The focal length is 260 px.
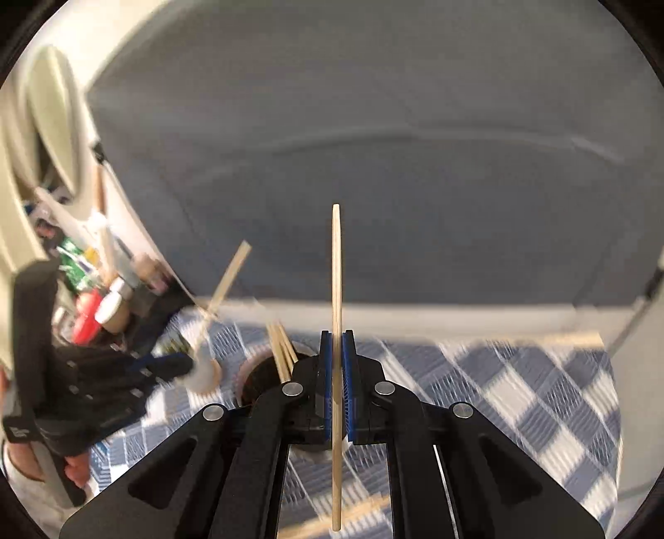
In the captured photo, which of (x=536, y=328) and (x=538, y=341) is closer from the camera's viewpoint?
(x=538, y=341)

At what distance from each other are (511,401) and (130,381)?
1.515ft

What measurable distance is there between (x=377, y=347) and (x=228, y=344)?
30.4 centimetres

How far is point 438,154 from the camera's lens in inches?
9.80

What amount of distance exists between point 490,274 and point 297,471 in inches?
16.63

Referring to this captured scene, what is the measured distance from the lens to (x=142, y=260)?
527mm

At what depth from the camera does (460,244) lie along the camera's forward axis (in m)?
0.328

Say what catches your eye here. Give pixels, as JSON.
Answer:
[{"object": "stick", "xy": [337, 331]}]

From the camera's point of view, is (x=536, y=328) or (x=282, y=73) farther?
(x=536, y=328)

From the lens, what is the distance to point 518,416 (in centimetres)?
26.3

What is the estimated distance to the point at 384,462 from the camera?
0.280 m

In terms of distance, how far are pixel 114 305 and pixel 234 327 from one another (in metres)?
0.339

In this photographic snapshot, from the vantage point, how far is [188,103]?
25.8cm

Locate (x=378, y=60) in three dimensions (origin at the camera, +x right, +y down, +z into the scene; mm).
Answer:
(49, -223, 190)

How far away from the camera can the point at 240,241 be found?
1.419 ft

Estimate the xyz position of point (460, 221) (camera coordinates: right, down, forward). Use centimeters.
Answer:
(17.0, -7.2, 30.2)

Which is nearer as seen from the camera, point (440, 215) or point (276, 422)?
point (276, 422)

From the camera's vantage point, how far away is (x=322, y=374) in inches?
3.59
